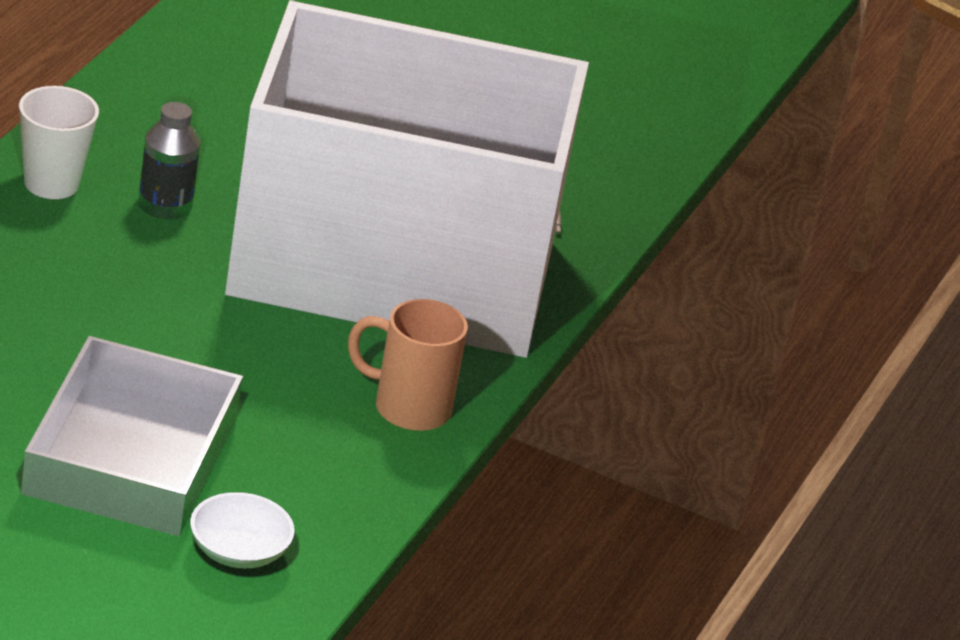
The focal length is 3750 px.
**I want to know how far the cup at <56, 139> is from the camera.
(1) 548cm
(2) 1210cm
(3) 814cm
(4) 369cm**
(4)

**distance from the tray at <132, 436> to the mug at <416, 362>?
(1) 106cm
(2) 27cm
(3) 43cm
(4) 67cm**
(2)

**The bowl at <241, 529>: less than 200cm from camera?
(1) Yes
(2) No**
(2)

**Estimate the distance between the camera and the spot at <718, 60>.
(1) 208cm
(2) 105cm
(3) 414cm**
(3)

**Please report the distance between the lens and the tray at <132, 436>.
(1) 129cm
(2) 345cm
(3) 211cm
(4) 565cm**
(2)

